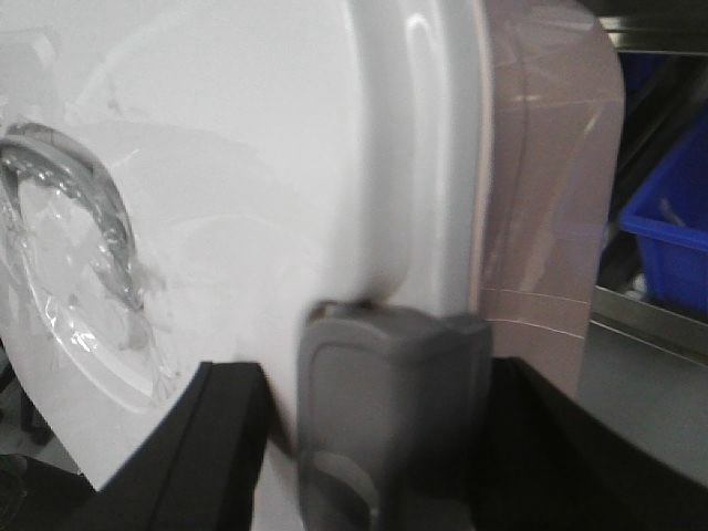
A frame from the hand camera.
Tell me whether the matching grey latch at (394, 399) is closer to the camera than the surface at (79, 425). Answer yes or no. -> yes
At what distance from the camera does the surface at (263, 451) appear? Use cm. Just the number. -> 10.3
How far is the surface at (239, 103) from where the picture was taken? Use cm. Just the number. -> 9.9
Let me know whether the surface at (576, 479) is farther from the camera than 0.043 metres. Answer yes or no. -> yes
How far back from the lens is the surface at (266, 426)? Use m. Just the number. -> 0.104
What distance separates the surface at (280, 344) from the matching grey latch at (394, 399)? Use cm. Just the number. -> 3.3
